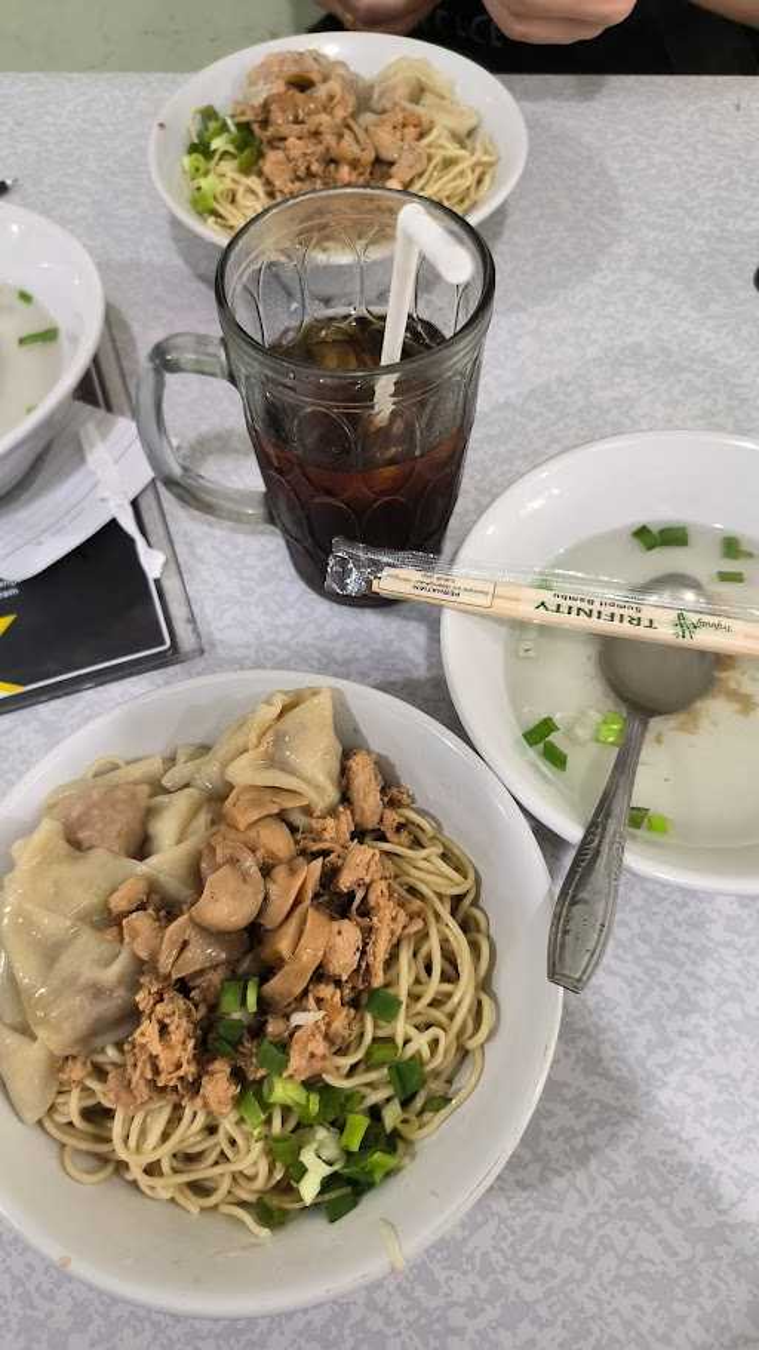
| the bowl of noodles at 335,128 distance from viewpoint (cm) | 66 |
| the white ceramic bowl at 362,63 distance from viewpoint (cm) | 72 |
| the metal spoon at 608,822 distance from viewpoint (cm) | 43 |
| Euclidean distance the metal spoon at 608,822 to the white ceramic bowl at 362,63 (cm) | 48 |
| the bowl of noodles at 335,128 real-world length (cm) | 19 |
